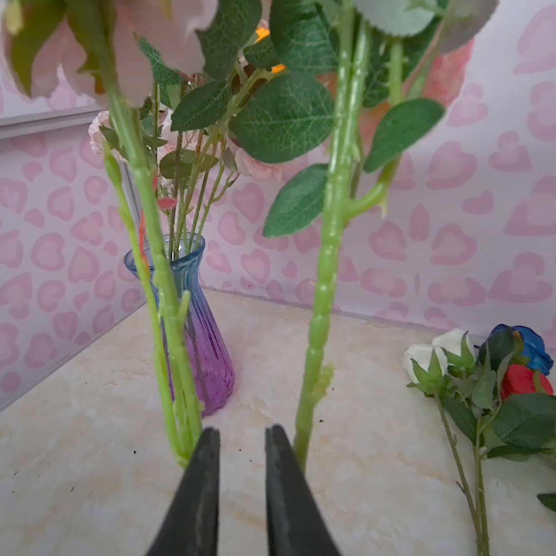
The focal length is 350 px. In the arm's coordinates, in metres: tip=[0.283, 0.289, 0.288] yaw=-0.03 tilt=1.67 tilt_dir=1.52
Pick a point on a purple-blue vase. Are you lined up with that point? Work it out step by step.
Purple-blue vase: pixel (209, 357)
Where the gripper would land if it went straight down: below the picture
Error right in the picture ~ -0.070 m
Error up in the picture ~ 0.301 m
Picture right, in the arm's axes = (cos(yaw), sin(yaw)) = (cos(-0.03), sin(-0.03)) = (1.000, -0.030)
Picture up, in the arm's axes = (-sin(yaw), cos(yaw)) = (0.030, 1.000)
Move = error right * picture right + error up * picture up = -0.070 * (1.000, -0.030) + 0.301 * (0.030, 1.000) = (-0.061, 0.303) m
New position = tip + move = (0.283, 0.289) + (-0.061, 0.303) = (0.222, 0.592) m
Distance to move = sqrt((-0.061)**2 + 0.303**2) = 0.309 m
Lined up (within 0.02 m)? 0.309 >= 0.02, so no
